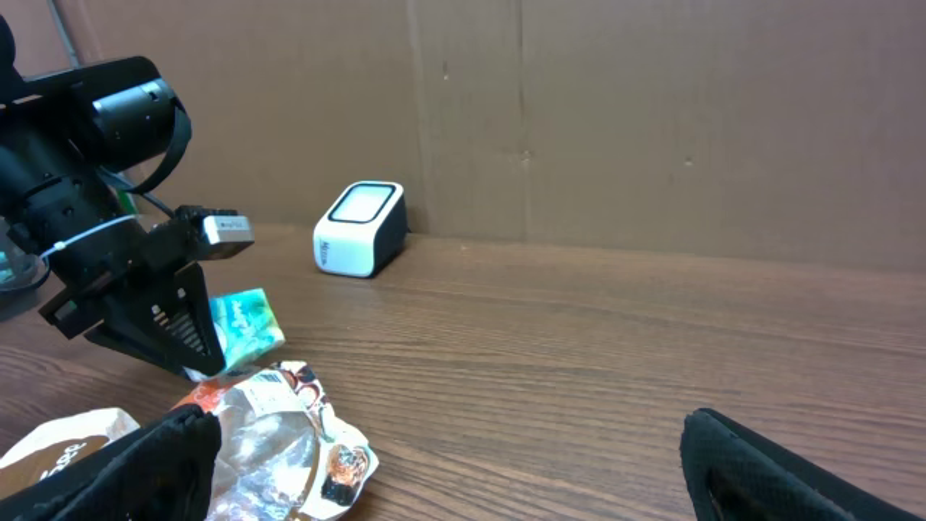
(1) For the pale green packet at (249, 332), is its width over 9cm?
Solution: no
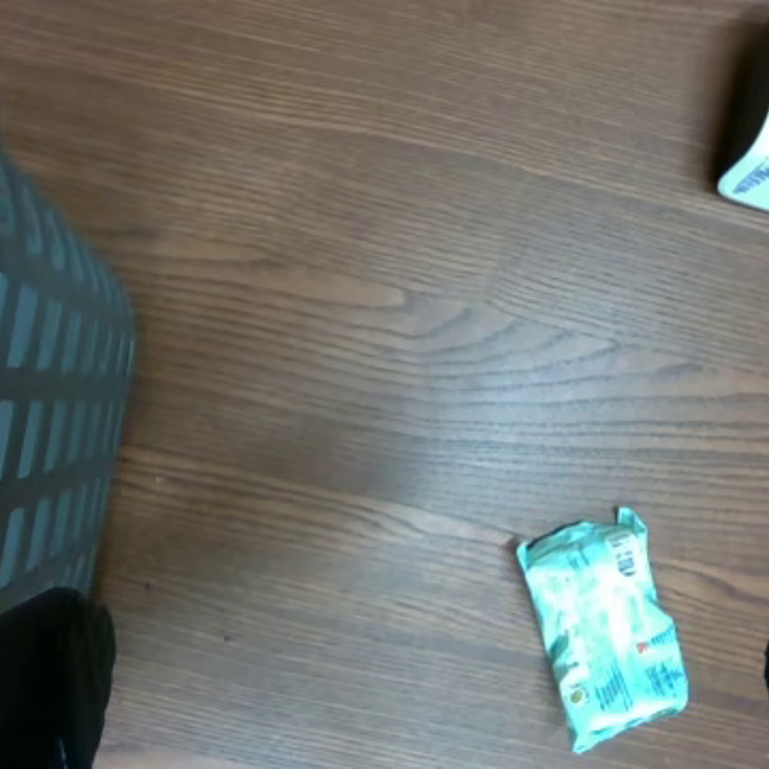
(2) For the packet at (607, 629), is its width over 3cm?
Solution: yes
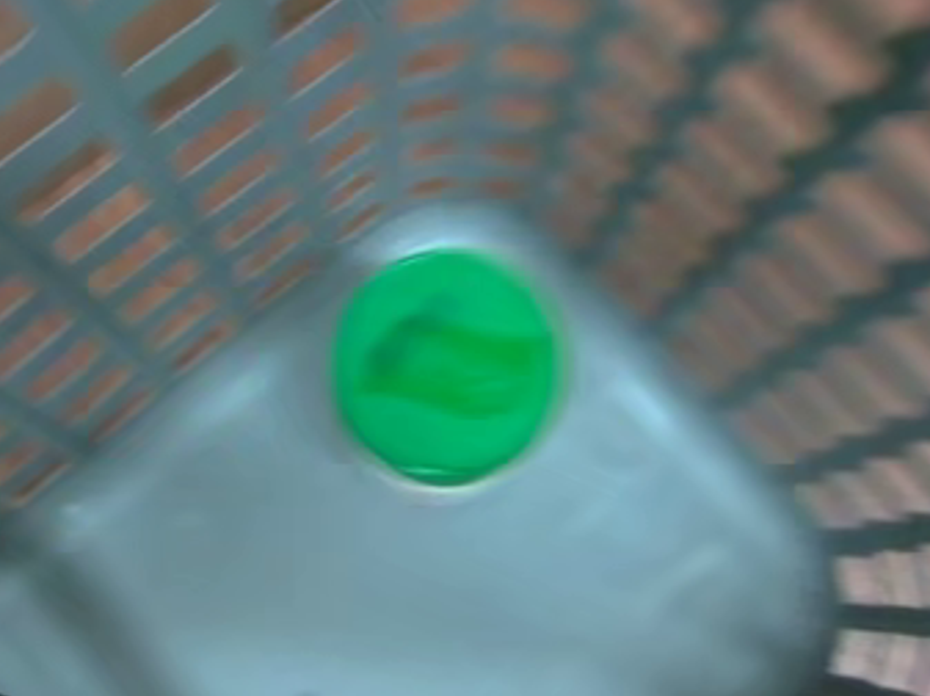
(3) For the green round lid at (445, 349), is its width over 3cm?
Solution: yes
